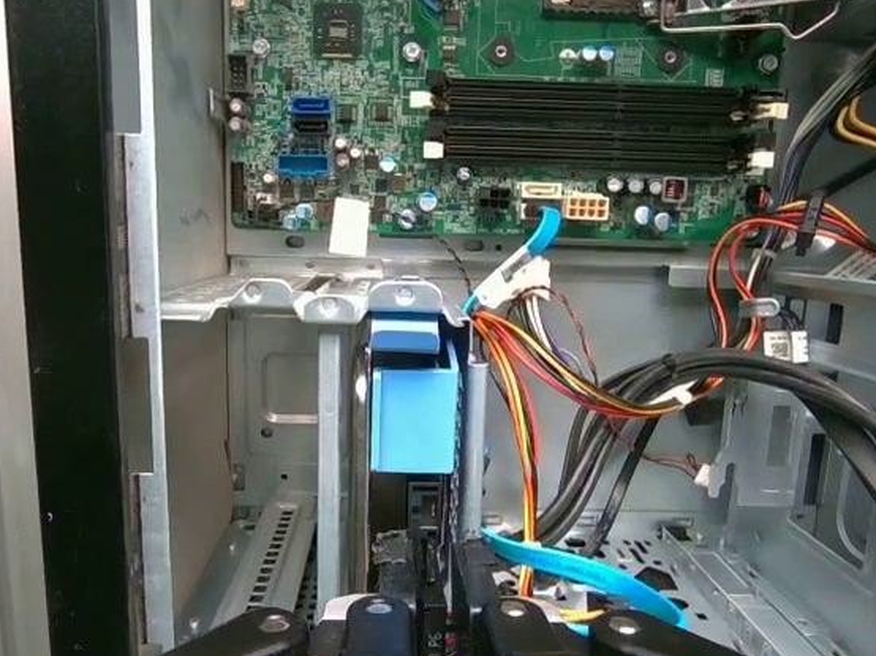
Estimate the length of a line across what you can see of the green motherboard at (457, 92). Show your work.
Real size ≈ 23.3 cm
Edge pixels: (228, 92), (766, 92)
Size in the image = 766 - 228 = 538 px
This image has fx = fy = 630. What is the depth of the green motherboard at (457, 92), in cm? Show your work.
Depth = focal length · real size / size in the image = 630 · 23.3 / 538 = 27.3 cm
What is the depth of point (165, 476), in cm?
14.9
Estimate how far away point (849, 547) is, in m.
0.285
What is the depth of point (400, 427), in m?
0.156
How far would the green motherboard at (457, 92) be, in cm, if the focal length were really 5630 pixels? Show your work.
Depth = focal length · real size / size in the image = 5630 · 23.3 / 538 = 243.8 cm
